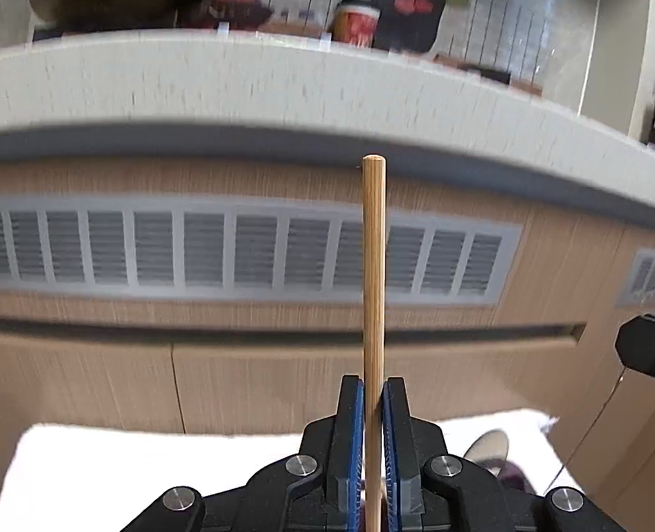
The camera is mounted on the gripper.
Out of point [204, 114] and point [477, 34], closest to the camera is point [204, 114].
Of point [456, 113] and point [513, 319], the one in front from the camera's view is point [456, 113].
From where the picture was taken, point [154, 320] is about 289 millimetres away.
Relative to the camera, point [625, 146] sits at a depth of 267 millimetres.
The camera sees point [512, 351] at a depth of 376 millimetres.
